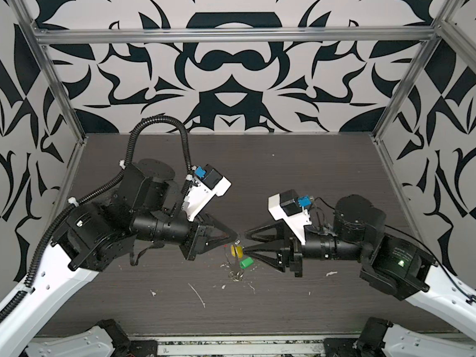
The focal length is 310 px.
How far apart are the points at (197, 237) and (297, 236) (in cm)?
16.5
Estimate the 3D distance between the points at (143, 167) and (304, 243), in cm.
29.4
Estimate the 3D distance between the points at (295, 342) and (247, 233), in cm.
39.9
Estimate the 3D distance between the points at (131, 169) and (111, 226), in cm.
8.0
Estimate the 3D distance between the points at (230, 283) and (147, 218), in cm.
48.7
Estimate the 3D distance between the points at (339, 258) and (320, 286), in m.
0.391
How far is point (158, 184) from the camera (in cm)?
44.2
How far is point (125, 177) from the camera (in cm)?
43.7
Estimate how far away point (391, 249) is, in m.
0.492
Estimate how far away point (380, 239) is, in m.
0.505
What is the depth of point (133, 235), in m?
0.438
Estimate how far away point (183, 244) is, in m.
0.512
